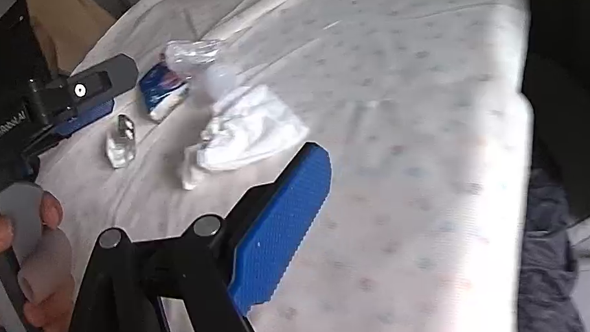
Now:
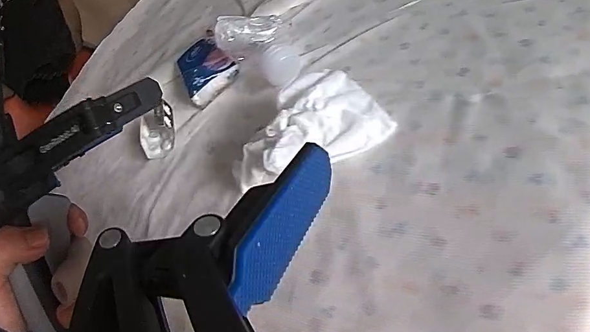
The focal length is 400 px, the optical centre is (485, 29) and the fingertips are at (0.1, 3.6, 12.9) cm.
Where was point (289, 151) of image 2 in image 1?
[218, 150]
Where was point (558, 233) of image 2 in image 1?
[428, 219]
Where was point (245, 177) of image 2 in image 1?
[186, 175]
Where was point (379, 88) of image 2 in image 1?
[297, 99]
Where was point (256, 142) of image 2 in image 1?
[195, 145]
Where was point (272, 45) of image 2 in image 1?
[213, 65]
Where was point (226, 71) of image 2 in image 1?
[178, 89]
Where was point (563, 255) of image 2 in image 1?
[431, 237]
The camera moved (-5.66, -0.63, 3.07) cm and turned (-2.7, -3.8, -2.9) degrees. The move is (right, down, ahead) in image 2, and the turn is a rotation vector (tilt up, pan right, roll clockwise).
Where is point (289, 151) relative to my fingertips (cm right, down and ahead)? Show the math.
Same point in image 1: (218, 150)
Lens distortion: too large to triangulate
Depth by eye ≈ 19.8 cm
Right of the camera ≈ -11.1 cm
Down from the camera ≈ 6.8 cm
From the fingertips = (right, down, depth) − fingertips = (-11.1, 6.8, 19.8) − (0.1, 3.6, 12.9) = (-11.2, 3.2, 6.9) cm
If I closed now, would that point be between the fingertips? no
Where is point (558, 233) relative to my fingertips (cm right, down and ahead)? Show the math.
Same point in image 1: (428, 219)
Lens distortion: too large to triangulate
Depth by eye ≈ 16.9 cm
Right of the camera ≈ 3.4 cm
Down from the camera ≈ 9.6 cm
From the fingertips = (right, down, depth) − fingertips = (3.4, 9.6, 16.9) − (0.1, 3.6, 12.9) = (3.3, 6.0, 4.0) cm
If I closed now, would that point be between the fingertips? no
